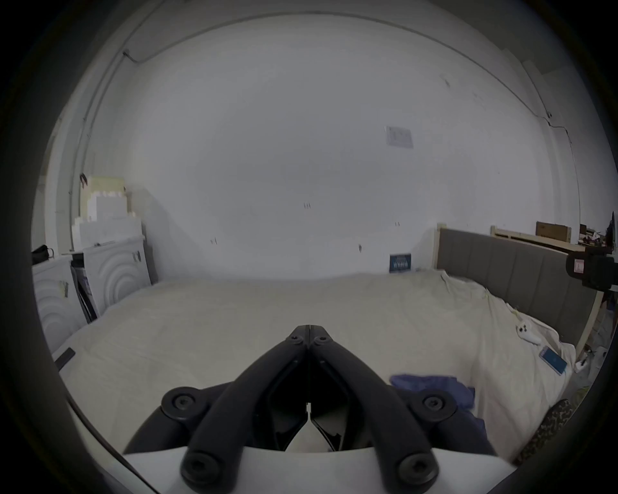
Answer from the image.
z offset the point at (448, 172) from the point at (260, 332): 50.9 cm
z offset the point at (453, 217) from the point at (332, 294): 27.5 cm
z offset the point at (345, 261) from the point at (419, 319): 59.9 cm
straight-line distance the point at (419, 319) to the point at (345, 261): 65.2 cm
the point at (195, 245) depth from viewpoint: 113.6 cm
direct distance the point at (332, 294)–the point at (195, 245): 98.7 cm
